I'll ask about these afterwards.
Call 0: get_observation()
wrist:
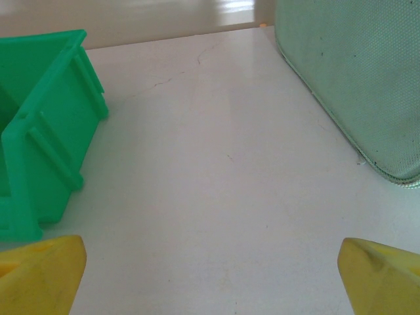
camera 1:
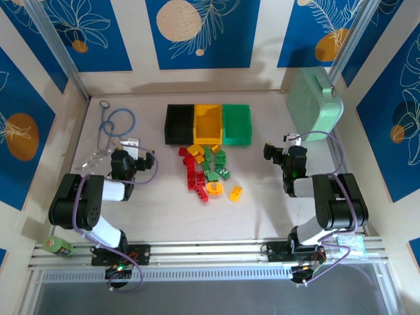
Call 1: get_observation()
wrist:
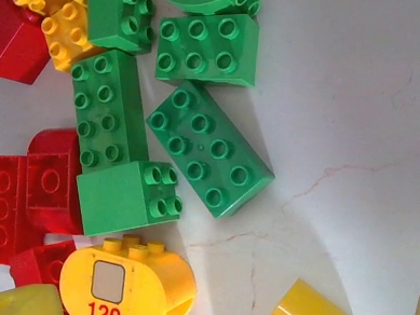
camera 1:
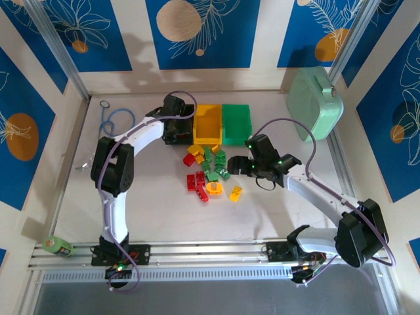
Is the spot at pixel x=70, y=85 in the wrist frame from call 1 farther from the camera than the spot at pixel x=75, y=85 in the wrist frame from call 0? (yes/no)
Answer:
yes
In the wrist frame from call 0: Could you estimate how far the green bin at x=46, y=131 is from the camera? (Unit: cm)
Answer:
about 17.7 cm
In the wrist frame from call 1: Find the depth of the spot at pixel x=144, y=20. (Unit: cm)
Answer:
about 23.5 cm
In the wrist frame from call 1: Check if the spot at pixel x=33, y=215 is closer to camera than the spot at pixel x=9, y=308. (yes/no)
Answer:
no
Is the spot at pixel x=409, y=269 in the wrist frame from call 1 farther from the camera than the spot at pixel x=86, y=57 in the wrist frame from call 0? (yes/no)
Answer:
no
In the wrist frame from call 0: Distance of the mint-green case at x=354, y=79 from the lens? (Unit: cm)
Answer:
about 19.6 cm
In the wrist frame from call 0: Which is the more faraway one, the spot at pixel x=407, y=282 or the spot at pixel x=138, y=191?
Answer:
the spot at pixel x=138, y=191
